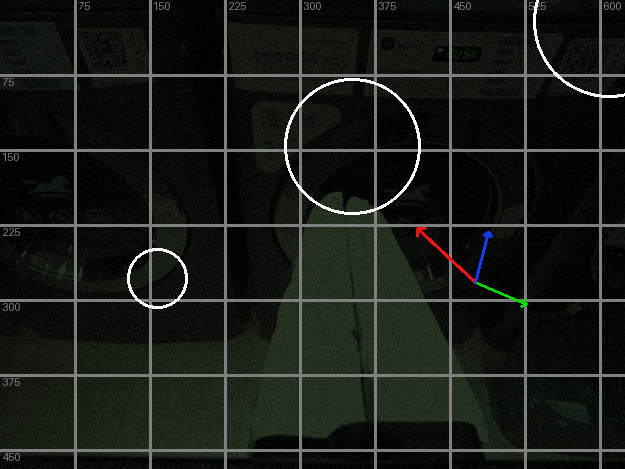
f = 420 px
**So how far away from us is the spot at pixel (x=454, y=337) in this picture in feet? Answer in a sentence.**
Relative to the camera, the spot at pixel (x=454, y=337) sits at a depth of 4.4 feet.

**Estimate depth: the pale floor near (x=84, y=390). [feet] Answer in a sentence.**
As far as I can tell, the pale floor near (x=84, y=390) is 4.1 feet from the camera.

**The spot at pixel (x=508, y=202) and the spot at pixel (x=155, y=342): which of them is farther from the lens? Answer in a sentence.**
Of the spot at pixel (x=508, y=202) and the spot at pixel (x=155, y=342), the more remote from the camera is the spot at pixel (x=155, y=342).

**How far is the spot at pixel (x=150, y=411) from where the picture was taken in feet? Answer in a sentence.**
The camera is separated from the spot at pixel (x=150, y=411) by 4.0 feet.

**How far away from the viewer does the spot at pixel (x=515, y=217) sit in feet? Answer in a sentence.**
The camera depth at the spot at pixel (x=515, y=217) is 3.0 feet.

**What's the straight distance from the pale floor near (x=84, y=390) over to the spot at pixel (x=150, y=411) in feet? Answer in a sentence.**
The distance of the pale floor near (x=84, y=390) from the spot at pixel (x=150, y=411) is about 0.7 feet.

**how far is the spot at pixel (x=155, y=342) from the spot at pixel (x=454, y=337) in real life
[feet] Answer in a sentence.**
In the real scene, the spot at pixel (x=454, y=337) and the spot at pixel (x=155, y=342) are separated by 3.1 feet, point to point.

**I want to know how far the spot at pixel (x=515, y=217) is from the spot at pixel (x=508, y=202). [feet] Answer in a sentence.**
The real-world distance between the spot at pixel (x=515, y=217) and the spot at pixel (x=508, y=202) is approximately 0.2 feet.

